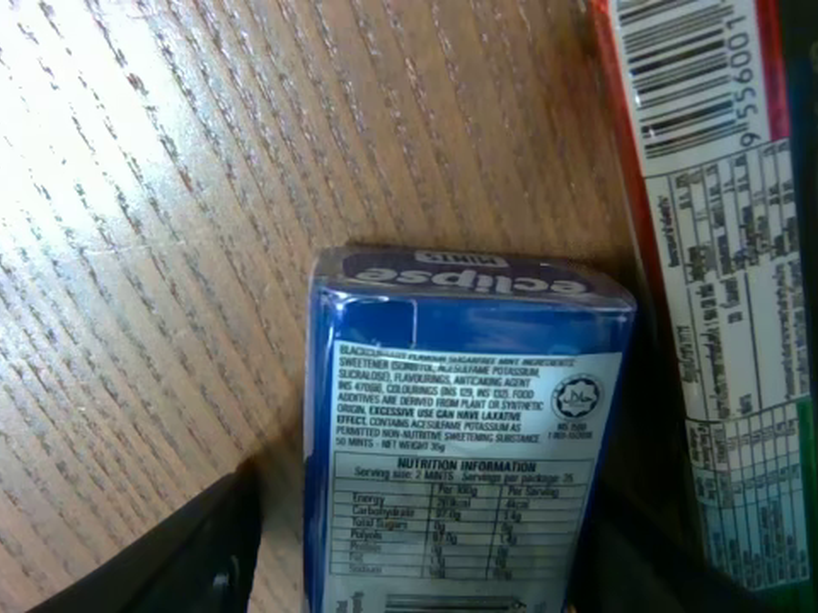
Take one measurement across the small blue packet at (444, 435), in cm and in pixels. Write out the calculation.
Real span ≈ 3.8 cm
Edge pixels: (305, 428), (603, 443)
Span in the image = sqrt((603 - 305)^2 + (443 - 428)^2) = 298 px
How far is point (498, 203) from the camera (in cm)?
8.1
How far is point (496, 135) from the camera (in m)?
0.078
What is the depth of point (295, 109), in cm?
7.5
